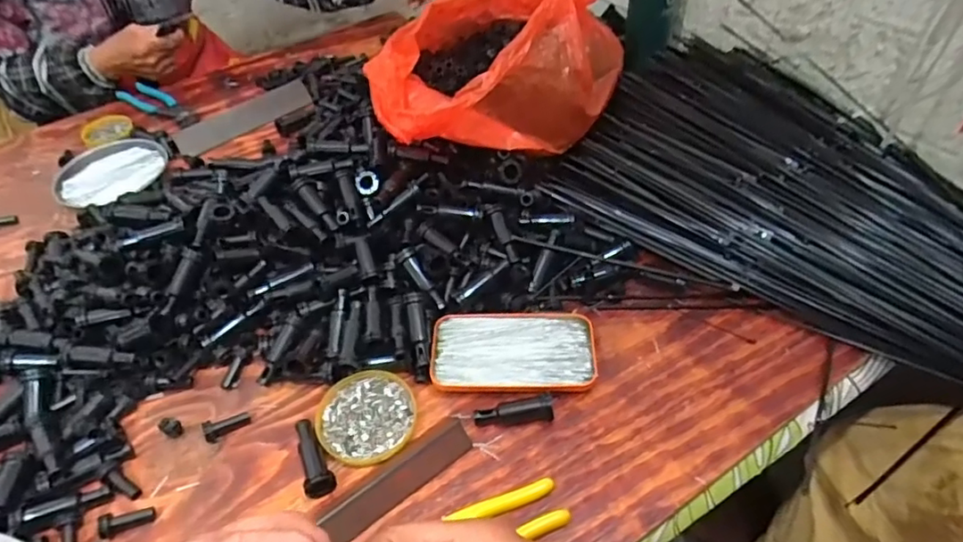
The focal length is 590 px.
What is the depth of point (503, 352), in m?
0.526
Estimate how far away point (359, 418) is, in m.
0.504
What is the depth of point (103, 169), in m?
0.762
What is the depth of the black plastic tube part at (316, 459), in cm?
47.8
